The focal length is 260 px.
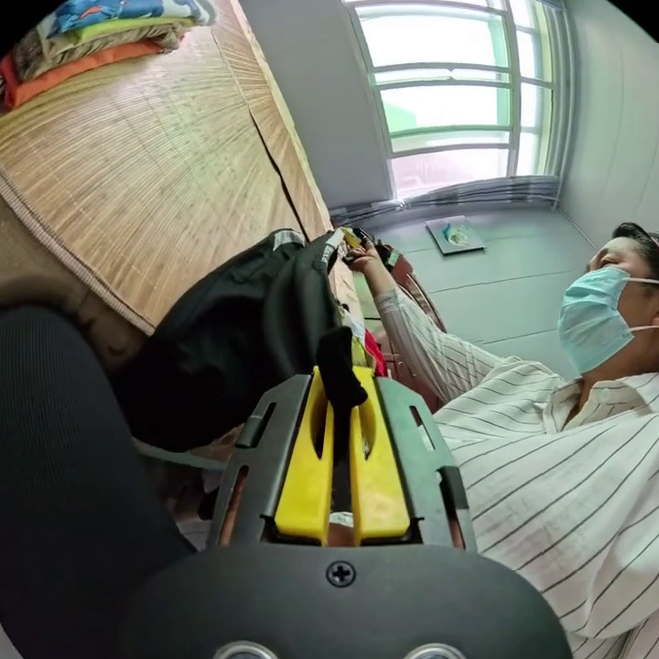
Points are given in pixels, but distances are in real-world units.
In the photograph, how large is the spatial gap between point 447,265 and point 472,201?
1.037m

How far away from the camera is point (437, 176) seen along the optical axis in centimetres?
257.4

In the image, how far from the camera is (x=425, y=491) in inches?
2.40

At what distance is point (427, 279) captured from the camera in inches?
95.88

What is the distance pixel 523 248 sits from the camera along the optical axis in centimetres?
230.8

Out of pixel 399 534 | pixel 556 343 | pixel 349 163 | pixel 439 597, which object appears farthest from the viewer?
pixel 349 163

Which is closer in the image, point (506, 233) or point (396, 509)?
point (396, 509)

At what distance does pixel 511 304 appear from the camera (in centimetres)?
203.5

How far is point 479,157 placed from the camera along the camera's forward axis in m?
2.330

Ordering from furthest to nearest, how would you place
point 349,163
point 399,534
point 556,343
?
point 349,163, point 556,343, point 399,534

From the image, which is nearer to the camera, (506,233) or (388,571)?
(388,571)

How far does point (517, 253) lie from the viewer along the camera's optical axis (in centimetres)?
229.6

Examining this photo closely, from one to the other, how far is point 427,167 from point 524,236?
1.336 m

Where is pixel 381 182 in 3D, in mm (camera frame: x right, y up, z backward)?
(524, 1573, -2518)

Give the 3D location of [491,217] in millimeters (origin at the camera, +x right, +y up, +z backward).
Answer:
(1924, 1435, -2653)

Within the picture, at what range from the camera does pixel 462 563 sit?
0.037 meters

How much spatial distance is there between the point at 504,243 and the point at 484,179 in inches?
31.11

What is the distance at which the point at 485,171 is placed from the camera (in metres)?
2.459

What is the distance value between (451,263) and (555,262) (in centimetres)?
121.0

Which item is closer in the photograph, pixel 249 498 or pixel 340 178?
pixel 249 498

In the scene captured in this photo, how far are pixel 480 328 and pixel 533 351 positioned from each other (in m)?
0.504

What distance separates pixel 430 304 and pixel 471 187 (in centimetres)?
162.5

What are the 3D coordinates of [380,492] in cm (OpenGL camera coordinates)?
(1.4, -4.6, -6.2)
